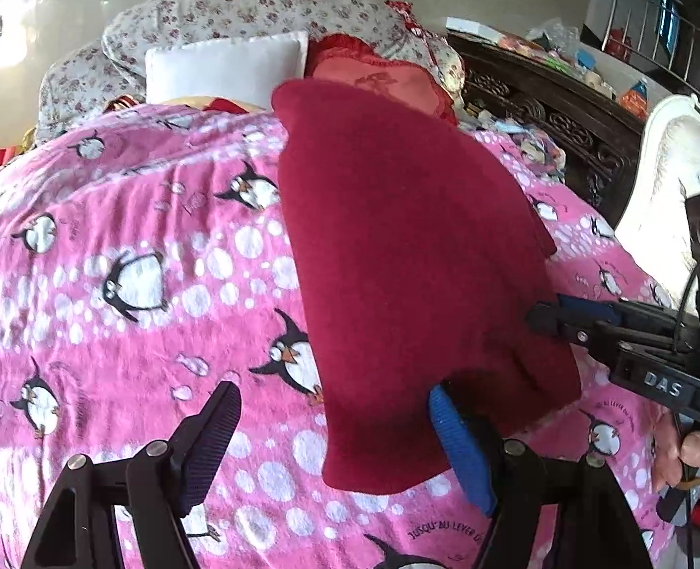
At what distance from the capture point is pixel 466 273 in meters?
0.142

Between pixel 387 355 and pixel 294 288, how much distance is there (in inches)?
3.18

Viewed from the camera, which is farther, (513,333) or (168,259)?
(168,259)

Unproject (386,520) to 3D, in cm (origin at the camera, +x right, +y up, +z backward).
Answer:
(2.0, -11.6, -11.8)

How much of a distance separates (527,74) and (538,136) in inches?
13.80

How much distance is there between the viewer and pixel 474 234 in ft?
0.489

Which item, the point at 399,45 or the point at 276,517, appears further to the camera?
the point at 399,45

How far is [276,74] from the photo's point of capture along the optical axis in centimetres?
56.0

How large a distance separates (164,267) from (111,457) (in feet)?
0.415

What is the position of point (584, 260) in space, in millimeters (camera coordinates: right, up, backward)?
(285, 35, -289)

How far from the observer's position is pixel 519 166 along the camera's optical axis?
1.673ft

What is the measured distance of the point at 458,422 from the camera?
8.6 cm

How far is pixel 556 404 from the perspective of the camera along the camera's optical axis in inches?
5.69

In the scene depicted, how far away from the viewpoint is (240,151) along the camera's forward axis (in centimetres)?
24.2

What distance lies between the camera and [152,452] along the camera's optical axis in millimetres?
60

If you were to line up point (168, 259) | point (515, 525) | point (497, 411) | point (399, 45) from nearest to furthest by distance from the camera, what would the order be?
point (515, 525) → point (497, 411) → point (168, 259) → point (399, 45)

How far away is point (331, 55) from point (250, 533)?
0.901 m

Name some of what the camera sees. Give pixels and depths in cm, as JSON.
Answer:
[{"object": "pink blanket", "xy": [115, 268], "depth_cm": 16.2}]
